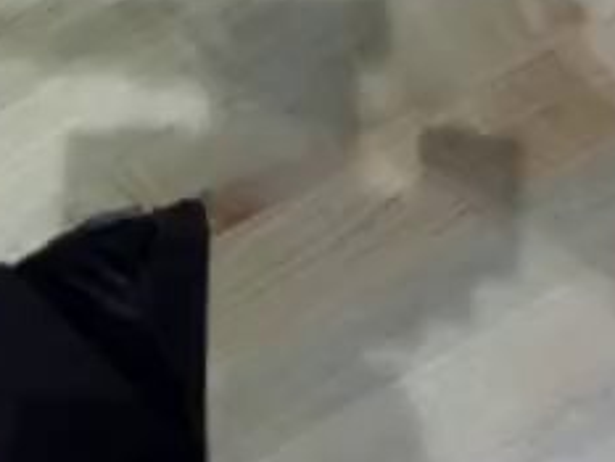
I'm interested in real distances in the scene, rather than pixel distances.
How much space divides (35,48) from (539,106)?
21.6 centimetres

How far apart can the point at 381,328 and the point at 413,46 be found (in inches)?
4.77

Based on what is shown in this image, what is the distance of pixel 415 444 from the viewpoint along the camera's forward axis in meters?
0.428

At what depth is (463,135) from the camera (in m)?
0.418

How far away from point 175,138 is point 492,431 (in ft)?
0.609

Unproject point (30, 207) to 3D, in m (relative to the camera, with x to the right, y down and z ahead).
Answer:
(-0.116, -0.010, 0.393)

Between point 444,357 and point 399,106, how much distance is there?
0.109 metres

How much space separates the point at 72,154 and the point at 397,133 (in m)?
0.138

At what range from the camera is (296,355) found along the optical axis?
0.416m

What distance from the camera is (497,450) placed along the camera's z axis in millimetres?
434

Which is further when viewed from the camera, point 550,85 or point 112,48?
point 550,85

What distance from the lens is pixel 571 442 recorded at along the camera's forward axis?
43.8cm

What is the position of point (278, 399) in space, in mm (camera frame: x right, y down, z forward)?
(-13, 71, 417)

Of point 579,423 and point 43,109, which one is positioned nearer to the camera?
point 43,109

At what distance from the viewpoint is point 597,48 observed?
0.423 meters

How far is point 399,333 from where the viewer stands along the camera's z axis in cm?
42.2

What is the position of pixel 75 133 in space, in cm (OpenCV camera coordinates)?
(-9.7, -4.1, 39.3)

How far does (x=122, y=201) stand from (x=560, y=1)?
206mm

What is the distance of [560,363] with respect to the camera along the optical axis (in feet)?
1.423

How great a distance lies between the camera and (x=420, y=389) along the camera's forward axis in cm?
42.6

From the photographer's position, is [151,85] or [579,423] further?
[579,423]
